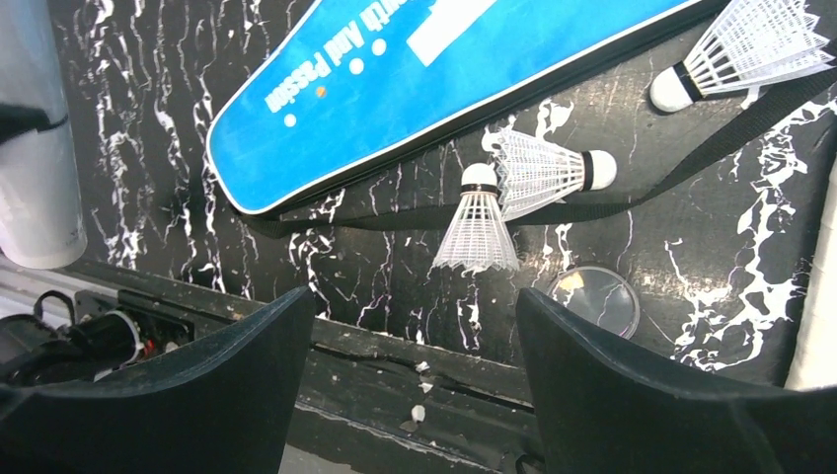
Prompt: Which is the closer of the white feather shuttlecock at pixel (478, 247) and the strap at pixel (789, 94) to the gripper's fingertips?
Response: the white feather shuttlecock

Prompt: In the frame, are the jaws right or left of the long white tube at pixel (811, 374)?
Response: left

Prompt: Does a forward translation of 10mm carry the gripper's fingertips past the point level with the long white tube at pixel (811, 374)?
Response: no

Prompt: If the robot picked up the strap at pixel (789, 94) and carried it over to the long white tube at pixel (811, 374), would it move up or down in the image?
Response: down

